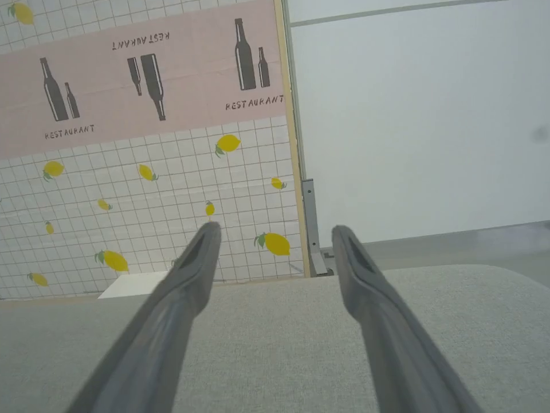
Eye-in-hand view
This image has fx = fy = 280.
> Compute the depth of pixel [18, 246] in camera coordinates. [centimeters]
Its depth is about 101.0 cm.
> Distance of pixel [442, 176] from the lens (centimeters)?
Roughly 107.6 cm.
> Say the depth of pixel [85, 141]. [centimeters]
87.9 cm from the camera.
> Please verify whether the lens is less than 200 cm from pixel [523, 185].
Yes.
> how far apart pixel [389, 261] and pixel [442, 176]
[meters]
Roughly 0.378 m in a straight line.
